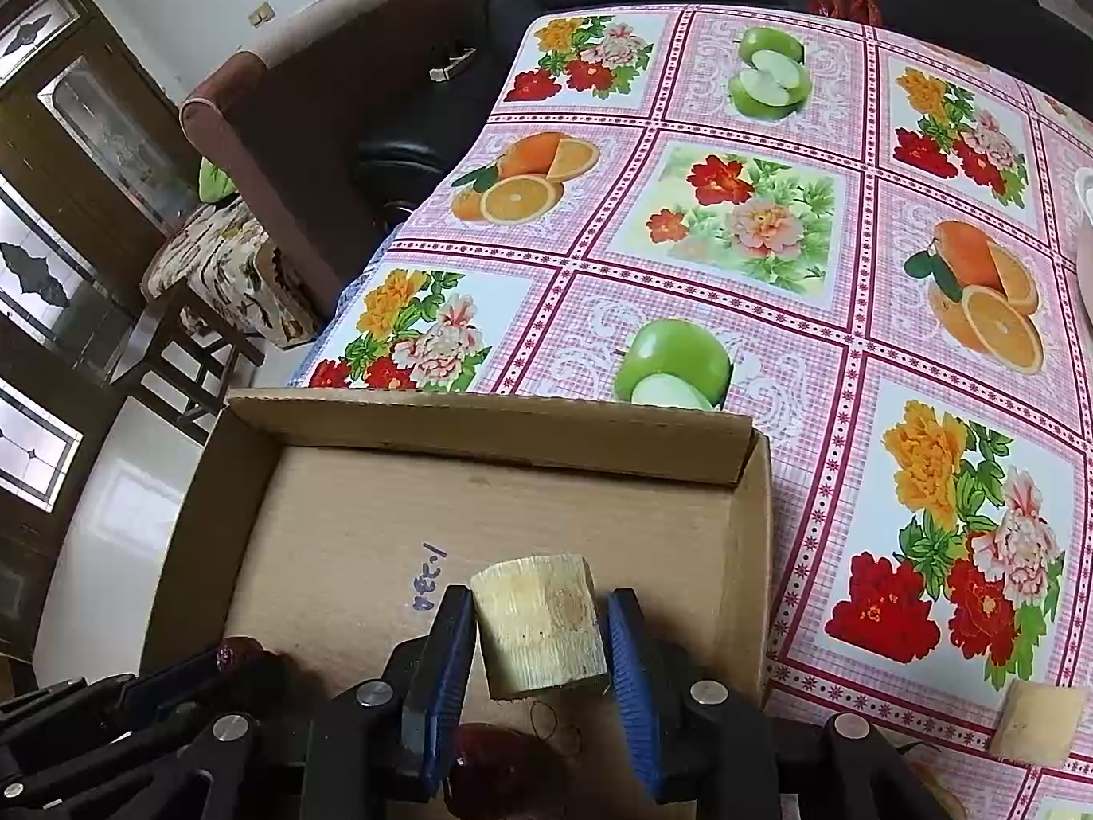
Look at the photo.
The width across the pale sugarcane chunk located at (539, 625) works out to 28 millimeters.
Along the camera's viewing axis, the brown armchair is 757 millimeters out.
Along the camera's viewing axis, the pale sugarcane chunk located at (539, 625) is 108 millimeters out.
